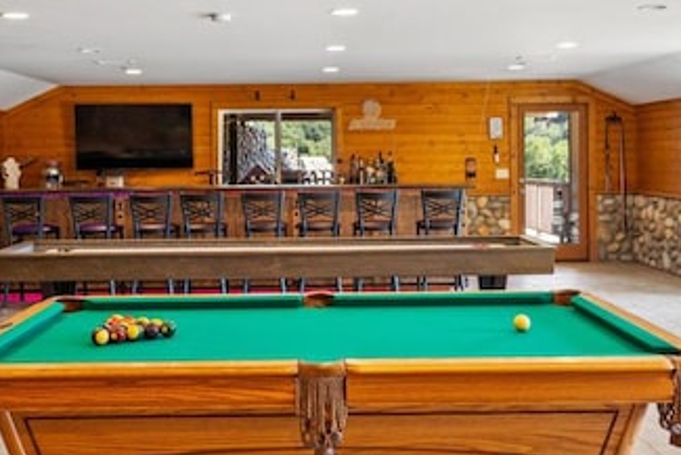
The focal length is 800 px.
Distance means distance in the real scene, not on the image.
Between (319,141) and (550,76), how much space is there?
309 centimetres

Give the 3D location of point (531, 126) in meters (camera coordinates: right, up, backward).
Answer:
(2.55, 1.36, -10.67)

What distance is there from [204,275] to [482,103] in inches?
248

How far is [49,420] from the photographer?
7.82 feet

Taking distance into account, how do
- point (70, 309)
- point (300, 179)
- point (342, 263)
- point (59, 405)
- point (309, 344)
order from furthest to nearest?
point (300, 179) → point (342, 263) → point (70, 309) → point (309, 344) → point (59, 405)

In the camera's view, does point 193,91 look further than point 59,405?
Yes

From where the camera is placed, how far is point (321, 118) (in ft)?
34.8

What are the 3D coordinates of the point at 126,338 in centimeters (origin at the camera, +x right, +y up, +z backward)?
(-75, -39, -281)

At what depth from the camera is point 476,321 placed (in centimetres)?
309

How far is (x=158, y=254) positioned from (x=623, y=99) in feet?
24.3

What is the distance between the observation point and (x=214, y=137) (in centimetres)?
1038

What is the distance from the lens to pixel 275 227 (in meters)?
7.82

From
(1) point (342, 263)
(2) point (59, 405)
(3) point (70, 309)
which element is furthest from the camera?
(1) point (342, 263)

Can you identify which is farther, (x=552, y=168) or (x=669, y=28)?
(x=552, y=168)

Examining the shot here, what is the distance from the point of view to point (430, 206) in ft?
25.0

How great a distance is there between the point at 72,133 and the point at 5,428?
856cm

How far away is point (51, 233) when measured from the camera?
8.01 m

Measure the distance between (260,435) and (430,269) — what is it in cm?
304

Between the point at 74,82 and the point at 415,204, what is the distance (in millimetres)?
4694

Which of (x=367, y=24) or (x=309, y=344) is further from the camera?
(x=367, y=24)

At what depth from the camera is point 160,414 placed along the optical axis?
2364mm

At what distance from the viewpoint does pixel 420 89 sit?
10.5 meters

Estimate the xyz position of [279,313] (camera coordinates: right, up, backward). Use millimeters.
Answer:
(-247, -342, -3246)
